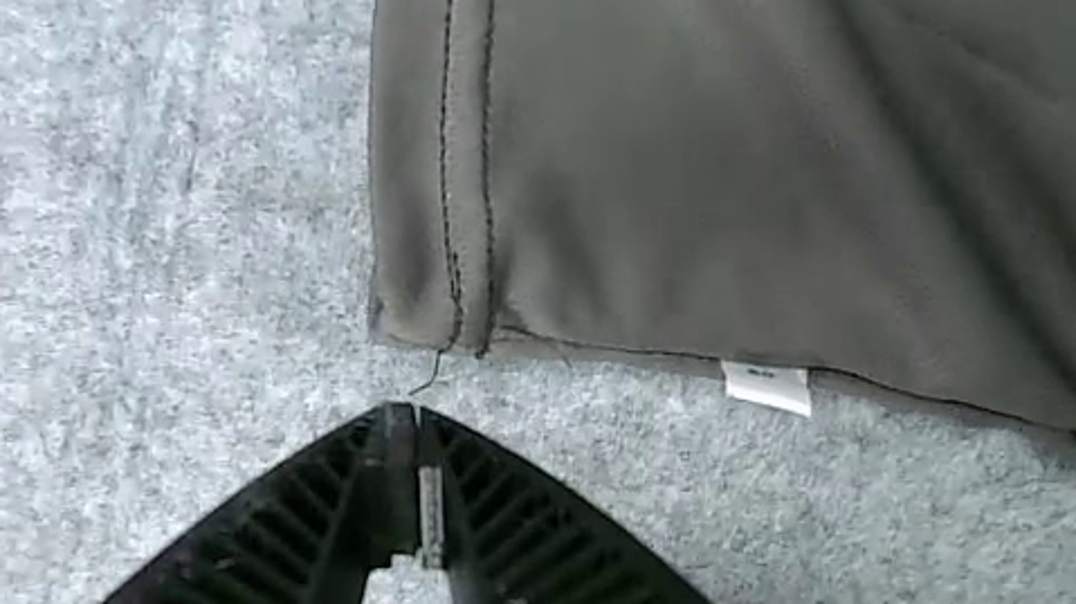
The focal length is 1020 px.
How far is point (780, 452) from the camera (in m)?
0.196
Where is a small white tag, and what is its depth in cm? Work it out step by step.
Location: (764, 391)
Endpoints: (724, 384), (809, 393)
Size in the image = √((809 - 724)² + (393 - 384)²) = 85 px
Actual size ≈ 1.6 cm
Depth = focal length × actual size / size in the image = 1020 × 1.6 / 85 = 19.2 cm
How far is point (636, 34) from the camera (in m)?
0.172
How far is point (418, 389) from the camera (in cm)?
19.1
